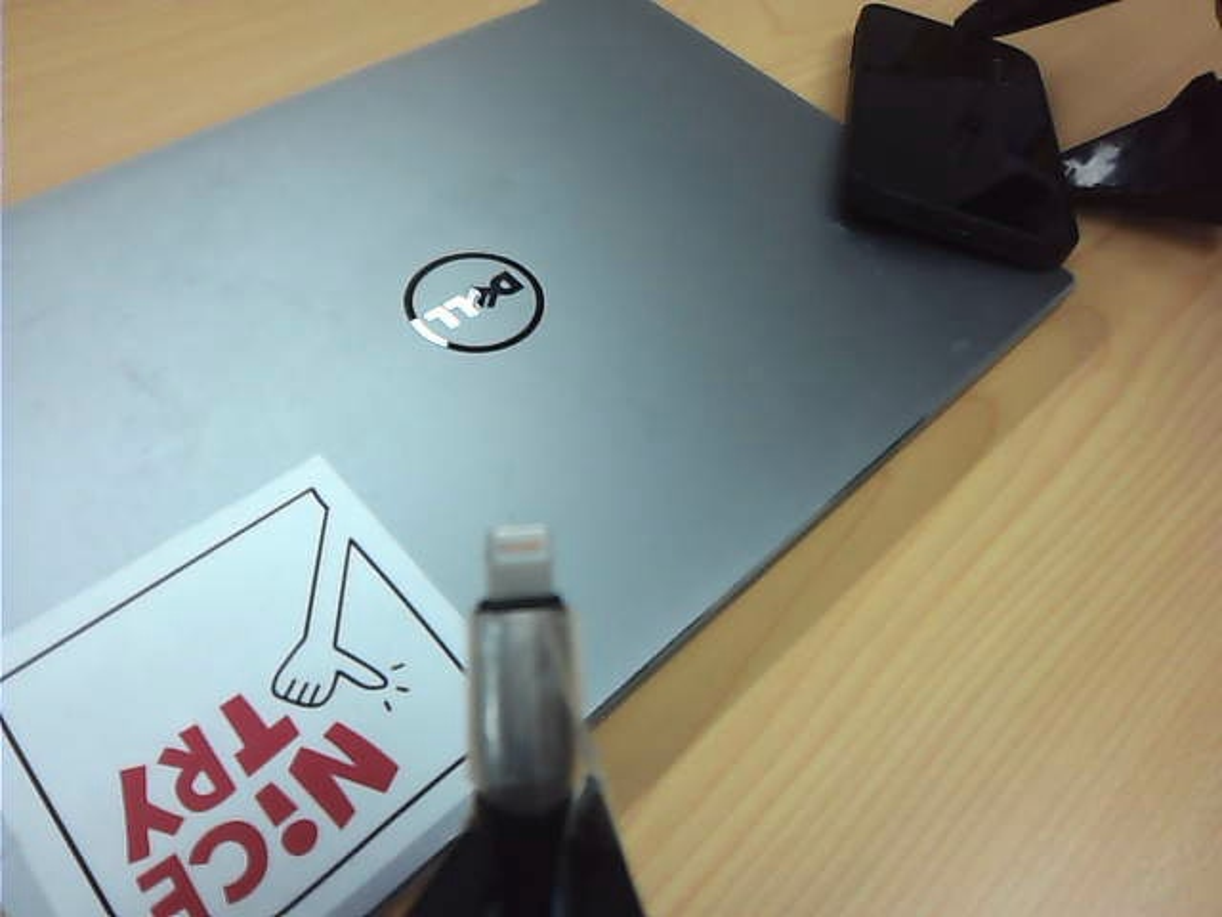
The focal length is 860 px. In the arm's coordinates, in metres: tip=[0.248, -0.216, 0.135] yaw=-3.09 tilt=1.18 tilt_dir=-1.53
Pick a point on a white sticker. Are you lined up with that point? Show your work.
White sticker: at (235, 721)
Where the gripper would land if it went straight down: (542, 808)
Error right in the image ≈ -0.069 m
Error up in the image ≈ 0.041 m
Image right, in the arm's axes = (cos(yaw), sin(yaw)) = (cos(-3.09), sin(-3.09)) = (-0.999, -0.052)
Image up, in the arm's axes = (-sin(yaw), cos(yaw)) = (0.052, -0.999)
Move = error right × image right + error up × image up = -0.069 × (-0.999, -0.052) + 0.041 × (0.052, -0.999) = (0.071, -0.037) m
New position = tip + move = (0.248, -0.216) + (0.071, -0.037) = (0.319, -0.253) m
Distance to move = √(0.071² + (-0.037)²) = 0.080 m
Lined up (within 0.02 m)? 0.080 ≥ 0.02, so no
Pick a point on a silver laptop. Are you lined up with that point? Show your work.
Silver laptop: at (537, 268)
Where the gripper would land if it went straight down: (542, 808)
Error right in the image ≈ -0.018 m
Error up in the image ≈ 0.182 m
Image right, in the arm's axes = (cos(yaw), sin(yaw)) = (cos(-3.09), sin(-3.09)) = (-0.999, -0.052)
Image up, in the arm's axes = (-sin(yaw), cos(yaw)) = (0.052, -0.999)
Move = error right × image right + error up × image up = -0.018 × (-0.999, -0.052) + 0.182 × (0.052, -0.999) = (0.027, -0.181) m
New position = tip + move = (0.248, -0.216) + (0.027, -0.181) = (0.275, -0.397) m
Distance to move = √(0.027² + (-0.181)²) = 0.183 m
Lined up (within 0.02 m)? 0.183 ≥ 0.02, so no
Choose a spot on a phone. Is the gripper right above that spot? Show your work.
Phone: at (951, 151)
Where the gripper would land if it went straight down: (542, 808)
Error right in the image ≈ 0.121 m
Error up in the image ≈ 0.246 m
Image right, in the arm's axes = (cos(yaw), sin(yaw)) = (cos(-3.09), sin(-3.09)) = (-0.999, -0.052)
Image up, in the arm's axes = (-sin(yaw), cos(yaw)) = (0.052, -0.999)
Move = error right × image right + error up × image up = 0.121 × (-0.999, -0.052) + 0.246 × (0.052, -0.999) = (-0.108, -0.252) m
New position = tip + move = (0.248, -0.216) + (-0.108, -0.252) = (0.140, -0.468) m
Distance to move = √((-0.108)² + (-0.252)²) = 0.274 m
Lined up (within 0.02 m)? 0.274 ≥ 0.02, so no
